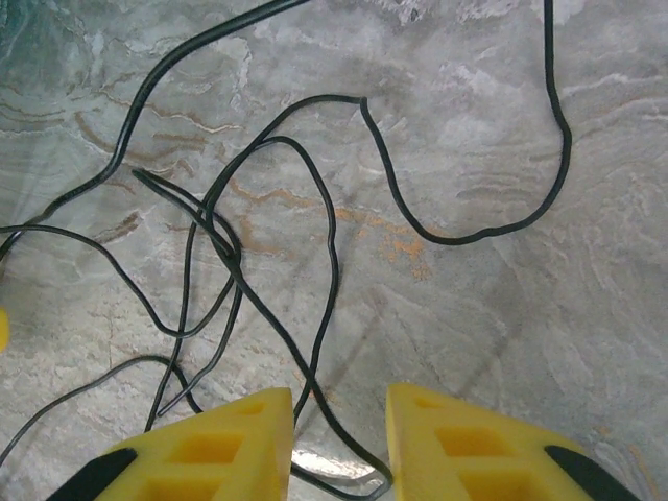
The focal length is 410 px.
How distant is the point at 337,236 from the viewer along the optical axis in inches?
4.53

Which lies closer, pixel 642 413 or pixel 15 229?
pixel 642 413

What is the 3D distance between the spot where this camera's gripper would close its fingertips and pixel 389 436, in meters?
0.01

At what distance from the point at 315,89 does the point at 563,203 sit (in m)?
0.07

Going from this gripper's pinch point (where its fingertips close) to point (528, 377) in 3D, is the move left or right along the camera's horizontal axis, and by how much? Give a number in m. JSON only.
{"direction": "right", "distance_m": 0.045}

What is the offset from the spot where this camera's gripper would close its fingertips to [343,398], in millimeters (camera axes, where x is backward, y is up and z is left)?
(-19, -5, -1)

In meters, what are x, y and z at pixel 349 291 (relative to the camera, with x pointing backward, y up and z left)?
(-0.113, -0.011, -0.004)

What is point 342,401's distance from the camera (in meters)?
0.11

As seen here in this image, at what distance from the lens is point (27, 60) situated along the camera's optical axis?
16.2 cm

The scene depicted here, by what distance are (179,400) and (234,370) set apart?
0.077 ft

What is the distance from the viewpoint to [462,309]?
103mm

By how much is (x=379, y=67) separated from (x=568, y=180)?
58 millimetres

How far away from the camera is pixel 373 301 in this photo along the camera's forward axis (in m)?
0.11

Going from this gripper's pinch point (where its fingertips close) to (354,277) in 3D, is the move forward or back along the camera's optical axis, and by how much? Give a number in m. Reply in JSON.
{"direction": "forward", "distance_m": 0.019}

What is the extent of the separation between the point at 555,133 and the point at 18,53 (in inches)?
7.89

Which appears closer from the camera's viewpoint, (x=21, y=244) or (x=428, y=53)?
(x=428, y=53)

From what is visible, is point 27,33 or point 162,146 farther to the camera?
point 27,33

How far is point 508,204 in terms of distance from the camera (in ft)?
0.33

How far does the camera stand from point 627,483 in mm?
90

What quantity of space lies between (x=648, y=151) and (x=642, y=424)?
0.200 ft

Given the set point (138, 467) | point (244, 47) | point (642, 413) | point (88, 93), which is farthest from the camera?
point (88, 93)

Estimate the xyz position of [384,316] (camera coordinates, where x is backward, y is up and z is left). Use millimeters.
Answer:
(-109, -18, -13)

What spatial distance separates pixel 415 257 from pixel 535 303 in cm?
3.1

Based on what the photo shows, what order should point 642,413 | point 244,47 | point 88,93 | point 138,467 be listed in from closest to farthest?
point 138,467 → point 642,413 → point 244,47 → point 88,93

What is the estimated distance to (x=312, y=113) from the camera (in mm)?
119

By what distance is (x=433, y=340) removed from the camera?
0.344 ft

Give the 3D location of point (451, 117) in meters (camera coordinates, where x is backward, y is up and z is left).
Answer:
(-0.106, 0.035, -0.030)
